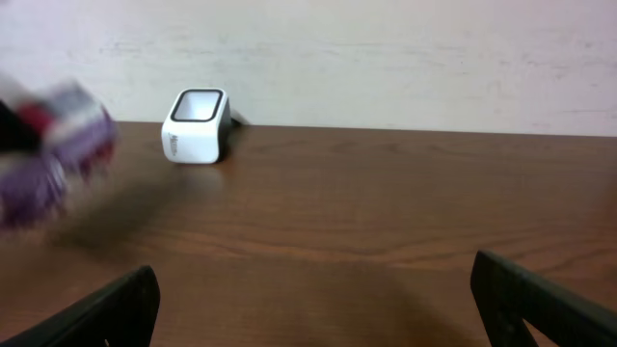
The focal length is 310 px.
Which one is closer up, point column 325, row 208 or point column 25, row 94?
point column 325, row 208
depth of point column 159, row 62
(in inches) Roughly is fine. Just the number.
23
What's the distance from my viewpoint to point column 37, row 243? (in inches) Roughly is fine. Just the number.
14
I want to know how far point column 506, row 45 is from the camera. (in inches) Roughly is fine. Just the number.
20
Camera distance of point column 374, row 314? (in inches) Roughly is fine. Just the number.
11
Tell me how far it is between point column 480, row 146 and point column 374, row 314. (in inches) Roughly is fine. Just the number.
16
